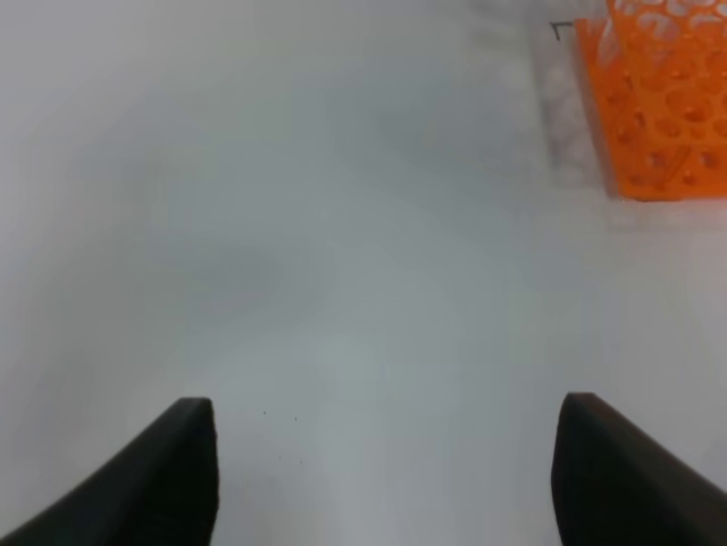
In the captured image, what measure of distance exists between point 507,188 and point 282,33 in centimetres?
19.6

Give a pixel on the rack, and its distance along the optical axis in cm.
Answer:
(665, 102), 41.0 cm

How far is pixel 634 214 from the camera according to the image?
0.437 metres

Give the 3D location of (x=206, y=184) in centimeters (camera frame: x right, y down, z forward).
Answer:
(-10.0, -5.7, 42.5)

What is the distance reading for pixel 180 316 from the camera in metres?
0.381

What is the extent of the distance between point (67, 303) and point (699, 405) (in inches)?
13.76

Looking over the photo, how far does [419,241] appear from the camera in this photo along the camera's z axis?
417 mm

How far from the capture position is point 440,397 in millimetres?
370

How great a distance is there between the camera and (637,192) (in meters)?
0.435

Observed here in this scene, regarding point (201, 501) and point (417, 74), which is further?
point (417, 74)

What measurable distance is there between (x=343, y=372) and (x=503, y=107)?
8.75 inches

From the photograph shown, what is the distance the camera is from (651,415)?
0.373 metres

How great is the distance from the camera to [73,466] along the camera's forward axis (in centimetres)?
33.8

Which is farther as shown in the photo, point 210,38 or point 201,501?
point 210,38

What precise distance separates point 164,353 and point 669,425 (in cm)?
27.3

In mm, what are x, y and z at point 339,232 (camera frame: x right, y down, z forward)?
(-18, -27, 415)

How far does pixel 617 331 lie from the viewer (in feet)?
1.303
